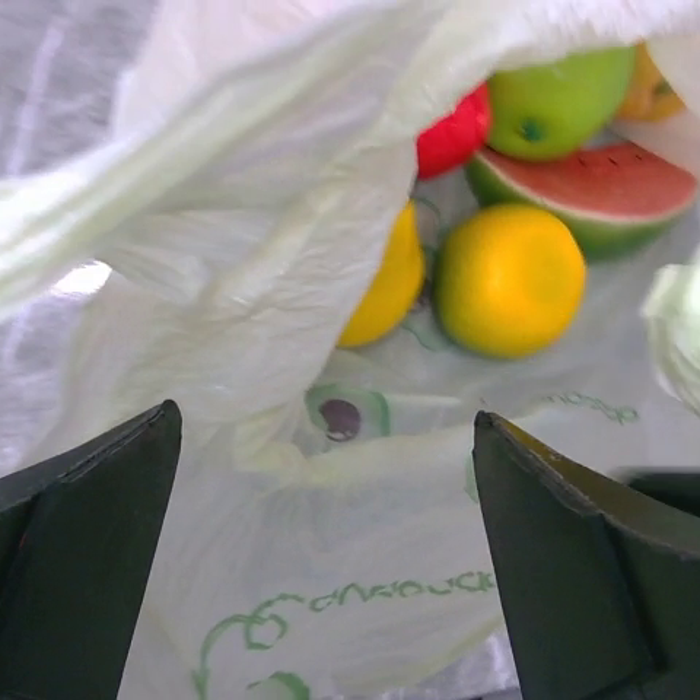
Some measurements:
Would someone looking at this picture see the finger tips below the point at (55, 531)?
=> No
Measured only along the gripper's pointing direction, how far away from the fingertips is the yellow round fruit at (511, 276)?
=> Approximately 10.8 centimeters
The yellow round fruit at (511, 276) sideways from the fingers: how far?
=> Right 7.7 centimeters
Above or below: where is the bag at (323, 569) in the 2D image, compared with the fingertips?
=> Below
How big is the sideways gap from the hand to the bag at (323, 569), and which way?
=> Left 0.7 centimeters
